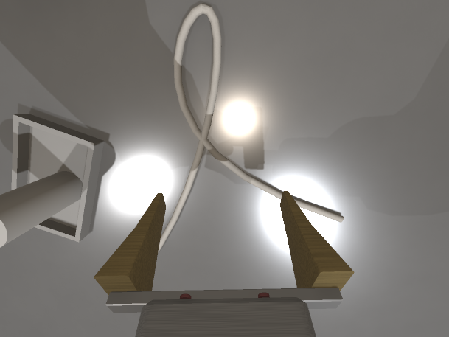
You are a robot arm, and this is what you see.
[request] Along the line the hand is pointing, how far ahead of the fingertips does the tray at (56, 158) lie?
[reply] 0.055m
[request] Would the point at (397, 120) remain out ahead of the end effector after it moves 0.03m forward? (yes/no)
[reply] yes
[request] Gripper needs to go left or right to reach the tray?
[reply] left
